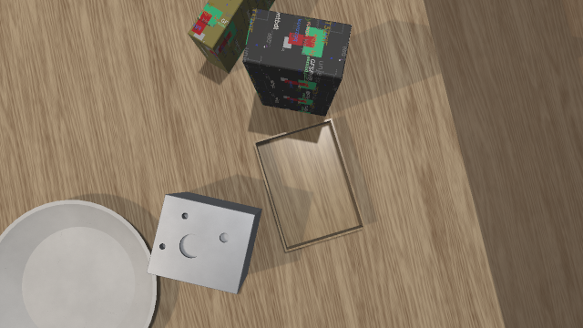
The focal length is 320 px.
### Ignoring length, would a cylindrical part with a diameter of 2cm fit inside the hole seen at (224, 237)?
no

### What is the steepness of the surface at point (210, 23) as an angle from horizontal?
about 0 deg

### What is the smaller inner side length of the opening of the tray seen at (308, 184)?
about 9cm

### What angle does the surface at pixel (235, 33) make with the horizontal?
about 90 deg

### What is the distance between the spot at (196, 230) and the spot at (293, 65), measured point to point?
about 19cm

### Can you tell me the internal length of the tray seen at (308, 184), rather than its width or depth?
about 13cm

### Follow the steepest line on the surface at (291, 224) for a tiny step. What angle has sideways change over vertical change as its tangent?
about 90 deg

